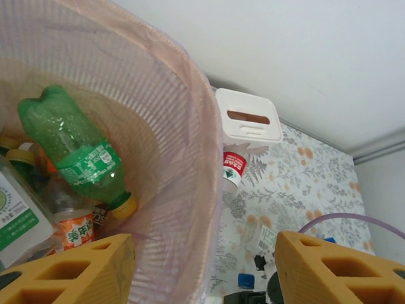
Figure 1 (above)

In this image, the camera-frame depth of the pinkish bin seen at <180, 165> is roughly 0.23 m.
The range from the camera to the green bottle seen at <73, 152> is 0.25 m.
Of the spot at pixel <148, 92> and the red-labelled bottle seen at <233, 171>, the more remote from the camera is the red-labelled bottle seen at <233, 171>.
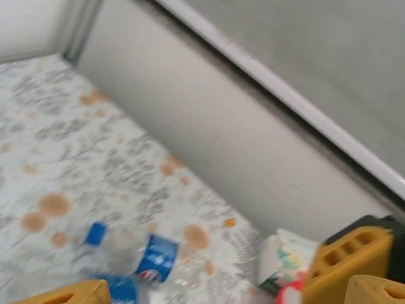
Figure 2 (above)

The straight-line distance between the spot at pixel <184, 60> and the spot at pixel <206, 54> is 0.05 m.
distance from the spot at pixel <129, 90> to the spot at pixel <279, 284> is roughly 0.54 m
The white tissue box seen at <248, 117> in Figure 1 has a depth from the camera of 0.58 m.
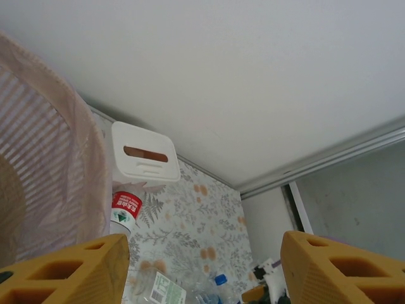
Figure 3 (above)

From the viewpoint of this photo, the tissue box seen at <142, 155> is 0.54 m away.
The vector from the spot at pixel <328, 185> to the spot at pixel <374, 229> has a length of 0.20 m.
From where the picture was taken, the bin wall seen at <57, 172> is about 0.19 m away.
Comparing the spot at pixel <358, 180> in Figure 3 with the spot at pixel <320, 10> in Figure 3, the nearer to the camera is the spot at pixel <320, 10> in Figure 3.
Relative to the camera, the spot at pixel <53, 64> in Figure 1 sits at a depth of 0.25 m.
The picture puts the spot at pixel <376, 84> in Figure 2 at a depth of 0.64 m.
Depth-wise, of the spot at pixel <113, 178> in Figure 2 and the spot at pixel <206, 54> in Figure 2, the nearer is the spot at pixel <113, 178> in Figure 2.
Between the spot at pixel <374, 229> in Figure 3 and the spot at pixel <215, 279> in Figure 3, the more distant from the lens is the spot at pixel <374, 229> in Figure 3.
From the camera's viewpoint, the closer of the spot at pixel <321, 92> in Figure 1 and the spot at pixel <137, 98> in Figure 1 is the spot at pixel <137, 98> in Figure 1.
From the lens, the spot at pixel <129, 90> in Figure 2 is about 0.88 m away.
